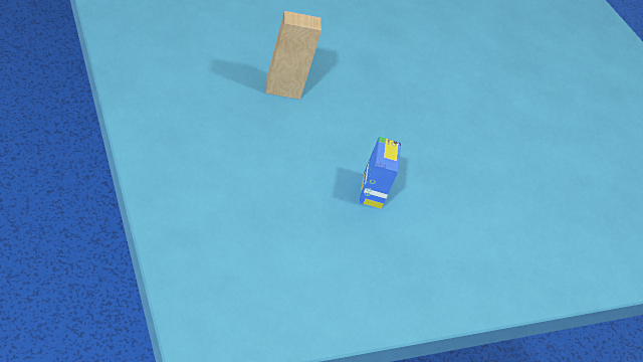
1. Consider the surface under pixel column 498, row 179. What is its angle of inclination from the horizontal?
roughly 0 degrees
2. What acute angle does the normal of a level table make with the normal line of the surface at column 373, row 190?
roughly 90 degrees
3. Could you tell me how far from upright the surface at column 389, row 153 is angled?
roughly 90 degrees
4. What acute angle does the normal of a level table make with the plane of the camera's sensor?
roughly 44 degrees
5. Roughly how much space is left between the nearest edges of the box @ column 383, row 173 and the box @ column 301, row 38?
roughly 13 centimetres
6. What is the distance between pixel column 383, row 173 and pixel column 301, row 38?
roughly 19 centimetres
